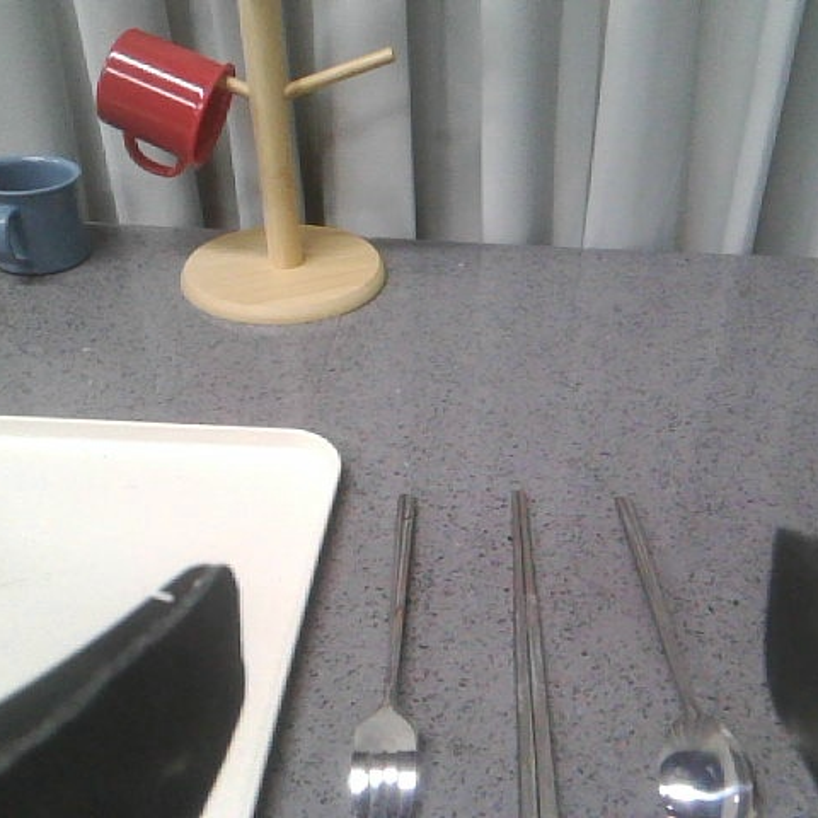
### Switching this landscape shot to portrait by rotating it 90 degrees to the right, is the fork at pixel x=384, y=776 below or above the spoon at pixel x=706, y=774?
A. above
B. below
A. above

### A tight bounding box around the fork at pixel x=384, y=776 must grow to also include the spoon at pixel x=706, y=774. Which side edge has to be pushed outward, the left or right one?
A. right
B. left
A. right

